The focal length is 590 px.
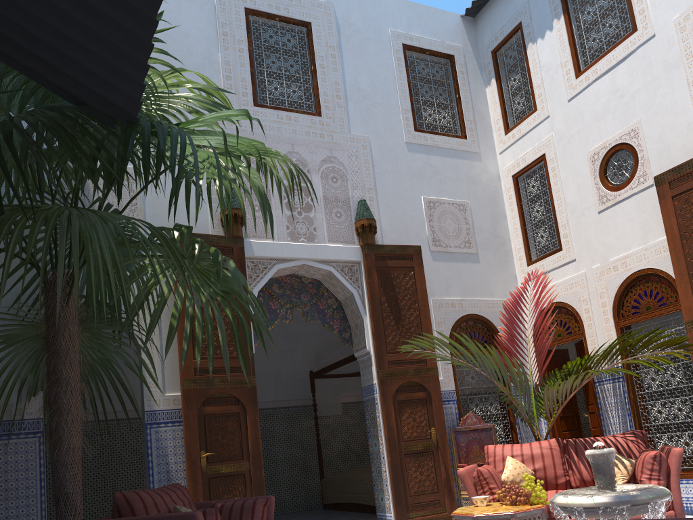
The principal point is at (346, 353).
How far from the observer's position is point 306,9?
557cm

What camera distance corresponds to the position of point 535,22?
5698 mm

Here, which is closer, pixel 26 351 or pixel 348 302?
pixel 26 351

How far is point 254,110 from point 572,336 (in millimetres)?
3463

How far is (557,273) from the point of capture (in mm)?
5542

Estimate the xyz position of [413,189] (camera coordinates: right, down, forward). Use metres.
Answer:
(0.64, -1.57, 5.69)

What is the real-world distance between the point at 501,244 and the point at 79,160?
465 cm

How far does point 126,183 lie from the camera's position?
4.53 m

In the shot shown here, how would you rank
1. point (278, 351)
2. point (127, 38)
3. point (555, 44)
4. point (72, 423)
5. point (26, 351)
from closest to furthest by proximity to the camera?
point (127, 38), point (72, 423), point (26, 351), point (555, 44), point (278, 351)

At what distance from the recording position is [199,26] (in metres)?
5.07

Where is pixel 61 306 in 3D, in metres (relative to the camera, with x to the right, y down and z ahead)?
(-1.43, -0.24, 2.98)

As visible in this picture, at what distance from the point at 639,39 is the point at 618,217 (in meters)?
1.37

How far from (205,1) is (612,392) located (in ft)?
15.9

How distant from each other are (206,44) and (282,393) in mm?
4098

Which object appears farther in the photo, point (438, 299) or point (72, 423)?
point (438, 299)

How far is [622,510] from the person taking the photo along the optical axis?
198cm

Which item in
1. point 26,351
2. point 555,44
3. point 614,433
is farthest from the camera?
point 555,44

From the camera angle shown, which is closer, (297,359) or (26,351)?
(26,351)

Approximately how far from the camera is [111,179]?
93.7 inches

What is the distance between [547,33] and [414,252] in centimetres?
244

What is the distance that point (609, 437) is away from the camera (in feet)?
13.4

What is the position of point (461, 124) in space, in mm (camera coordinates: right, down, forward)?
(1189, -2371, 6147)

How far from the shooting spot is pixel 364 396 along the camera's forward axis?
208 inches
